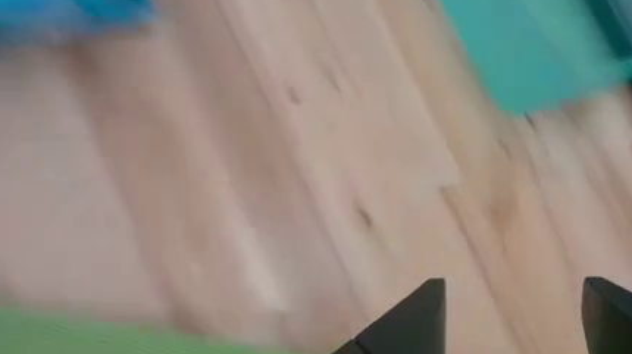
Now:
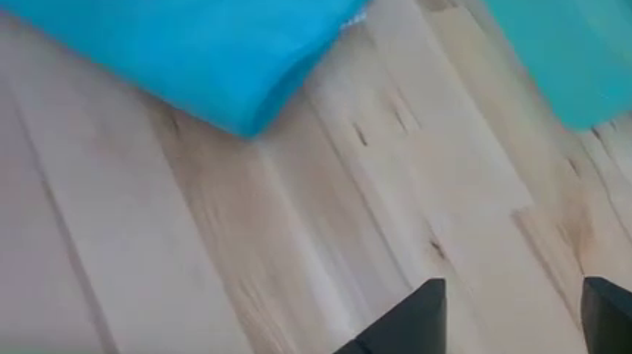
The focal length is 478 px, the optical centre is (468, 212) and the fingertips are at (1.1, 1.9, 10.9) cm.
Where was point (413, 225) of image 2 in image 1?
[340, 190]
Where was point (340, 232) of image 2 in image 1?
[263, 190]
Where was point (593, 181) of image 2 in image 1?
[522, 164]
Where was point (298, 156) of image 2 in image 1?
[226, 108]
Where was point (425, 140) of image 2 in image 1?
[359, 106]
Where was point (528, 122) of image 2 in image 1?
[463, 101]
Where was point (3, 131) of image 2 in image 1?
out of view
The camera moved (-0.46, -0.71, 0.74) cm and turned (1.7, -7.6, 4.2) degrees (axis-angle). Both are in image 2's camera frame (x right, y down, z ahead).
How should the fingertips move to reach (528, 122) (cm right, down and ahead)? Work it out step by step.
Same point in image 1: (463, 101)
Lens distortion: small
Corrected for the turn = (463, 101) rotated by (-1.7, 7.6, -4.2) degrees = (519, 114)
Disparity in x = 519 - 528 = -9 px, too small to triangulate
Depth ≈ 32.2 cm
Right of the camera = (x - centre x) · depth / focal length = (528 - 468) · 32.2 / 478 = 4.0 cm
Down from the camera = (y - centre y) · depth / focal length = (122 - 212) · 32.2 / 478 = -6.1 cm
From the fingertips = (right, down, depth) - fingertips = (4.0, -6.1, 32.2) - (1.1, 1.9, 10.9) = (2.9, -8.0, 21.3) cm
Between the fingers? no
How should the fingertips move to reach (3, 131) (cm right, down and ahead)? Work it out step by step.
Same point in image 1: out of view, so can't triangulate
Depth ≈ 20.2 cm
Right of the camera ≈ -19.9 cm
Down from the camera ≈ -3.5 cm
From the fingertips = (right, down, depth) - fingertips = (-19.9, -3.5, 20.2) - (1.1, 1.9, 10.9) = (-21.0, -5.4, 9.3) cm
Between the fingers? no
